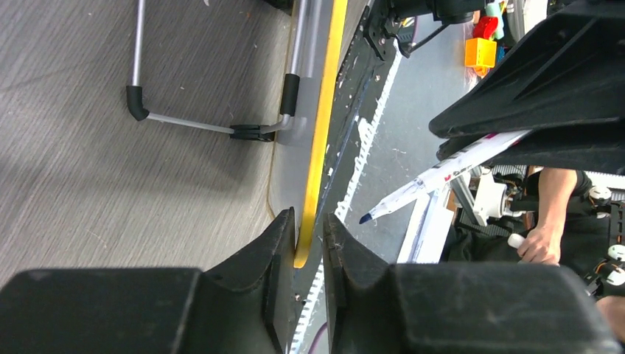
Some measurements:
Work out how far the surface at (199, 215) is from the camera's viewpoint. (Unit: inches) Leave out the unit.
11.9

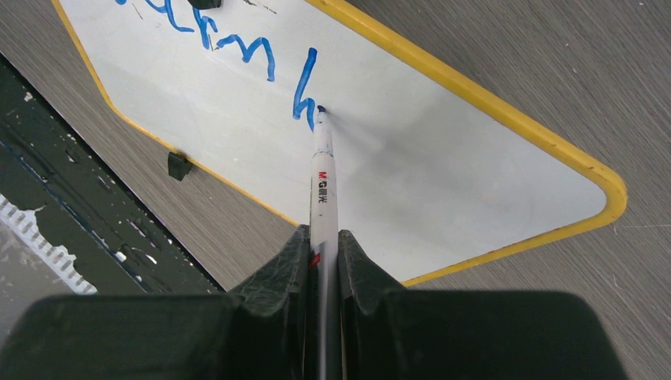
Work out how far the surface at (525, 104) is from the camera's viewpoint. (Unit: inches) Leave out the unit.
11.3

